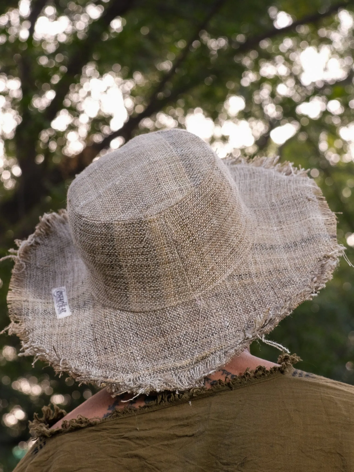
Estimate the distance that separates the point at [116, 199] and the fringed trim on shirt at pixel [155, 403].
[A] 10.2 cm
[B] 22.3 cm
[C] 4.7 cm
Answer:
[B] 22.3 cm
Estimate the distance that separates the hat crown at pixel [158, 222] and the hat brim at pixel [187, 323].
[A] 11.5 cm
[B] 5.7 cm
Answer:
[A] 11.5 cm
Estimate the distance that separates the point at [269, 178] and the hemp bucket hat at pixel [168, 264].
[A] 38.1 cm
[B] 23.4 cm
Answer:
[B] 23.4 cm
